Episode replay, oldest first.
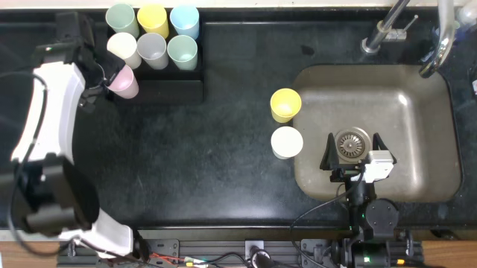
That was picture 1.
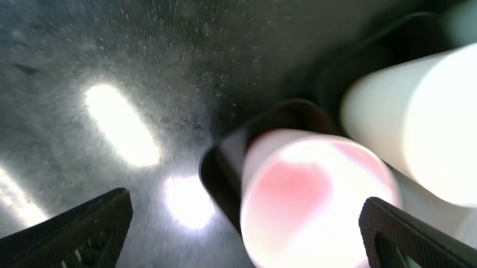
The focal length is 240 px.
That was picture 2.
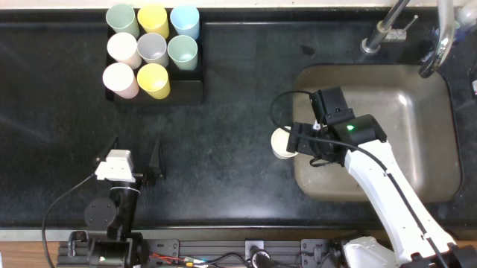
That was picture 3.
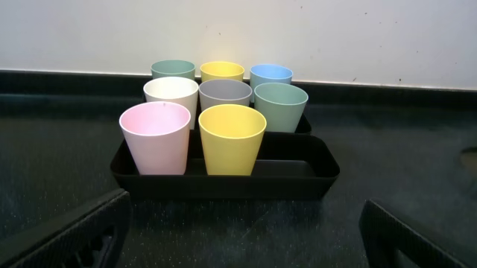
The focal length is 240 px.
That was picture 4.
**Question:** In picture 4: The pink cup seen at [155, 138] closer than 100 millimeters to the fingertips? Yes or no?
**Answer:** No.

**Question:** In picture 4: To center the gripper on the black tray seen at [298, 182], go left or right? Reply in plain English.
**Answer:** To grasp the black tray seen at [298, 182], the jaws have to slide right.

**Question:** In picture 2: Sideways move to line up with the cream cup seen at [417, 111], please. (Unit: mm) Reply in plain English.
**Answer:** The left/right gap between the gripper fingers and the cream cup seen at [417, 111] measures 86 millimeters to the right.

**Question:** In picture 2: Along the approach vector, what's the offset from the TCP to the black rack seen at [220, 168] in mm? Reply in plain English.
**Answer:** In the gripper's forward direction, the gap from the tips to the black rack seen at [220, 168] measures 86 millimeters.

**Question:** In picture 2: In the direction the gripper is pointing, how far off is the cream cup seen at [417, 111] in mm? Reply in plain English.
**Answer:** Looking down the gripper's axis, the fingertips are behind the cream cup seen at [417, 111] by 43 millimeters.

